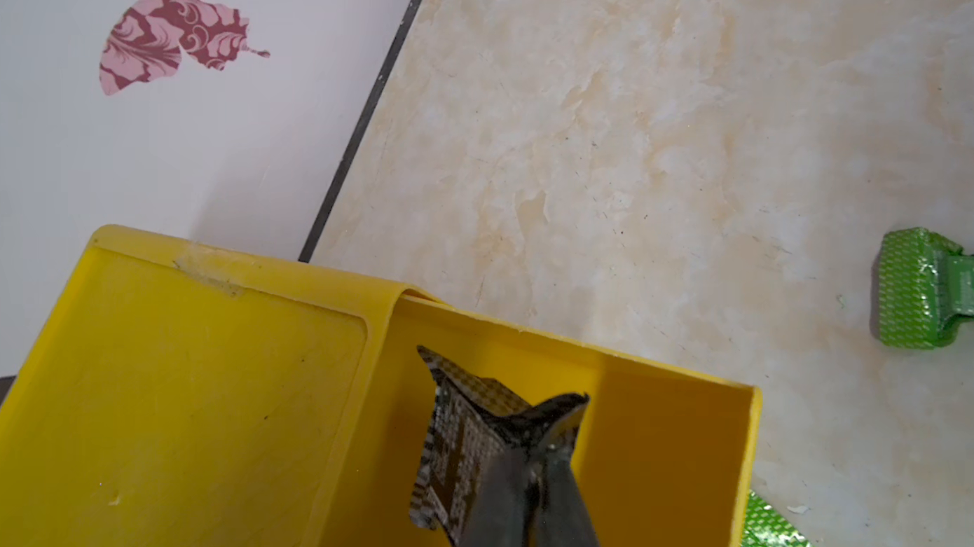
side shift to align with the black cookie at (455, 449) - 1.4 cm to the left
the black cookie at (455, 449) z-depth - 9.8 cm
